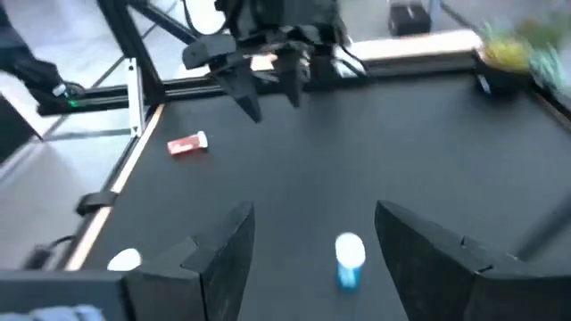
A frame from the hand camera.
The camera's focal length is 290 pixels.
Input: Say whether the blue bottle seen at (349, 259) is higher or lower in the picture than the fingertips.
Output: lower
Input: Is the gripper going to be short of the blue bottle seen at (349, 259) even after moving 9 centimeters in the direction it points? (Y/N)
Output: Y
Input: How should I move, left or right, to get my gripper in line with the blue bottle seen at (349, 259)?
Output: right
